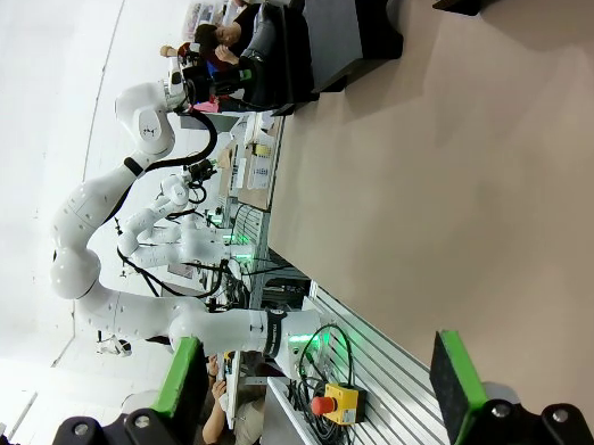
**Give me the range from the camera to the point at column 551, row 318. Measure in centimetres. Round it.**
The depth is 27 centimetres.

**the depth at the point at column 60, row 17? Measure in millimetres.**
4364 millimetres, roughly.

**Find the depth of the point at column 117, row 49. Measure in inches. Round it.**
That's 184 inches.

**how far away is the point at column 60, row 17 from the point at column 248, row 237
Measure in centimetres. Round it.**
It's about 446 centimetres.

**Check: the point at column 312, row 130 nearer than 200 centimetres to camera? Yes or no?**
Yes.

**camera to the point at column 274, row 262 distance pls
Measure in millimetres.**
That's 2112 millimetres.

